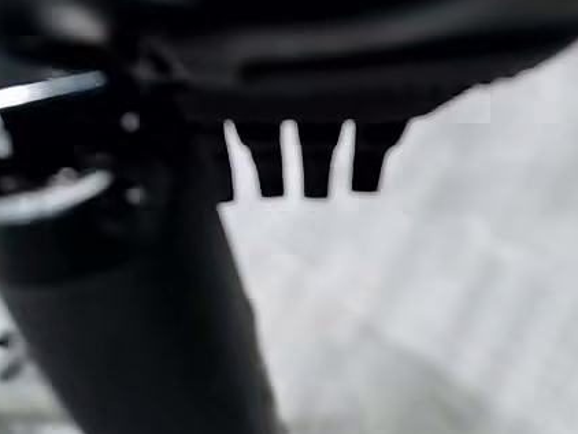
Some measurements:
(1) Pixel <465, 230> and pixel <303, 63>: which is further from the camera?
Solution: pixel <465, 230>
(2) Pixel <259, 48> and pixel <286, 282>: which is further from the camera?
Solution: pixel <286, 282>
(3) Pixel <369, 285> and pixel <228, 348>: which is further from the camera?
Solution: pixel <369, 285>
